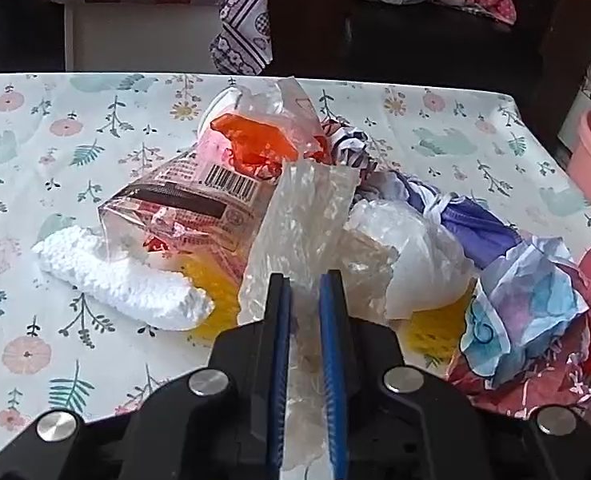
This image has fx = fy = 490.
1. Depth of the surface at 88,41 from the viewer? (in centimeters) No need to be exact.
96 cm
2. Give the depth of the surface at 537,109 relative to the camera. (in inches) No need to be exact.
47 in
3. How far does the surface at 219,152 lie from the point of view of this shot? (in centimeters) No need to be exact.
24 cm
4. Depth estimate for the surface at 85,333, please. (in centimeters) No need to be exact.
21 cm
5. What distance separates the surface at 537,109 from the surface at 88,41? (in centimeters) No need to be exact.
115 cm
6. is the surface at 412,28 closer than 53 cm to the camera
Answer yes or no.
no
